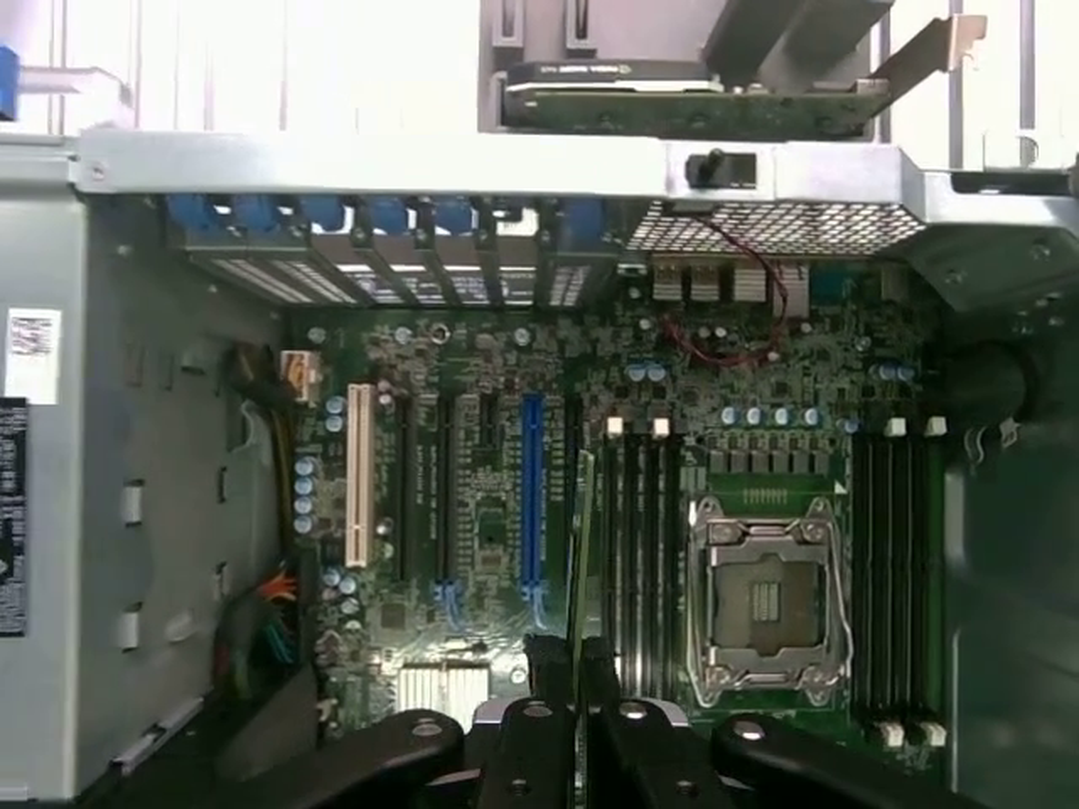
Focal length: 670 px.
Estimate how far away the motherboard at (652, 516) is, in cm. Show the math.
True size ≈ 31.7 cm
Edges: (294, 516), (939, 516)
Size in the image = 939 - 294 = 645 px
Distance = focal length · true size / size in the image = 670 · 31.7 / 645 = 32.9 cm
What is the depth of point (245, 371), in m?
0.259
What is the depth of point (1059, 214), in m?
0.197
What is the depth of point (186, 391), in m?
0.234
